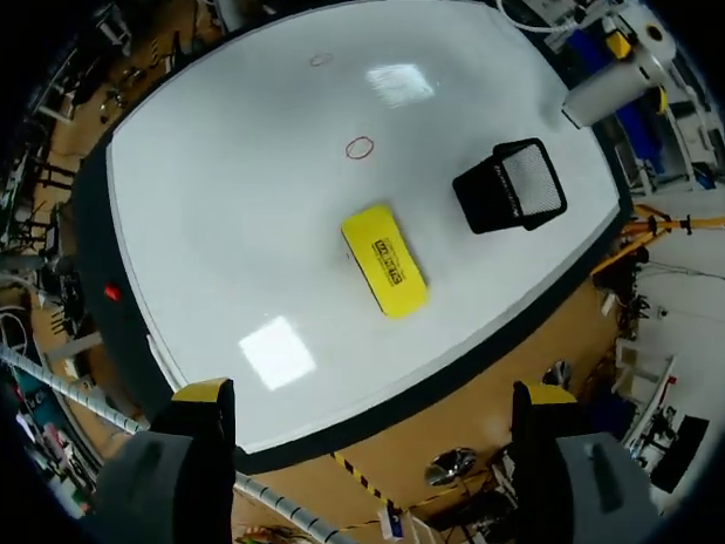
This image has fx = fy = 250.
The spot at pixel (281, 195) sits 25.1 centimeters from the camera.
The spot at pixel (426, 448) sits 113.8 centimeters from the camera.
The spot at pixel (444, 210) sits 26.8 centimeters from the camera.
The spot at pixel (383, 178) sits 26.0 centimeters from the camera.
